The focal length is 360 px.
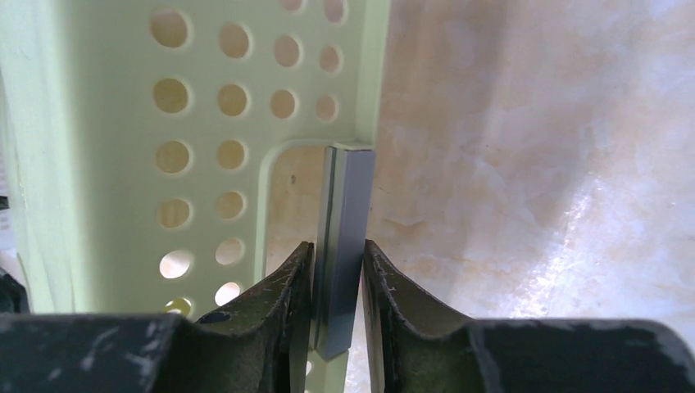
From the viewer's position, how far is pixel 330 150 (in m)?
0.126

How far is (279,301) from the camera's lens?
0.084 m

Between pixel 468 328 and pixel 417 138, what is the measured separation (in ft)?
0.586

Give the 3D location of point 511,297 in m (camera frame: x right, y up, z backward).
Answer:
(0.092, -0.056, -0.198)

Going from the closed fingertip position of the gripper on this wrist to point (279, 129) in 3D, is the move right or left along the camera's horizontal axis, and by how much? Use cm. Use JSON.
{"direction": "left", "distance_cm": 1.9}

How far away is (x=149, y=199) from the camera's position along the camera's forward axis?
10.7 cm

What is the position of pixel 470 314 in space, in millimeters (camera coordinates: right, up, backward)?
(73, -69, -210)

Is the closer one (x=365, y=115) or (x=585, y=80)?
(x=365, y=115)

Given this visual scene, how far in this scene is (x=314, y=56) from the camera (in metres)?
0.118

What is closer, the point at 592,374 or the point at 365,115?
the point at 592,374

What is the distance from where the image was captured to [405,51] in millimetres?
200

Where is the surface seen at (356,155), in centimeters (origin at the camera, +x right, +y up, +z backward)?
(0.3, 1.5, -12.2)

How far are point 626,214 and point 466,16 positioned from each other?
0.126 m

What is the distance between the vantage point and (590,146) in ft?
0.555

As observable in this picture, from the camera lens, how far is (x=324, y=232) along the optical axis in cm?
13.0

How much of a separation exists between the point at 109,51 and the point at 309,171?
15.6 centimetres

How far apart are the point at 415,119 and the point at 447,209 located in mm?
55

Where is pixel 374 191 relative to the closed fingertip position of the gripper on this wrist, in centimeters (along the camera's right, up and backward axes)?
(2.0, 2.5, -7.5)

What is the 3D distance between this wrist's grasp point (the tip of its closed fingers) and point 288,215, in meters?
0.114

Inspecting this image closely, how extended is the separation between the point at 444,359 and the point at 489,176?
165 mm

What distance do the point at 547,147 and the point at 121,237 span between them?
18.7 centimetres

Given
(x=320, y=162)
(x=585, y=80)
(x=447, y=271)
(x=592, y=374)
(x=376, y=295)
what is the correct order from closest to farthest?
1. (x=592, y=374)
2. (x=376, y=295)
3. (x=585, y=80)
4. (x=447, y=271)
5. (x=320, y=162)

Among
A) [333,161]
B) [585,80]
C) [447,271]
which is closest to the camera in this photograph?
[333,161]

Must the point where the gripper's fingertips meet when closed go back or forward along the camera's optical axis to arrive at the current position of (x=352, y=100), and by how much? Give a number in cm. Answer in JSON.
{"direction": "back", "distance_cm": 1.9}

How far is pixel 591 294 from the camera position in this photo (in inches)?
7.10

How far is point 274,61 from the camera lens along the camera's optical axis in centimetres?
11.3

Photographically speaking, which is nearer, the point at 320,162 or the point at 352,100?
the point at 352,100
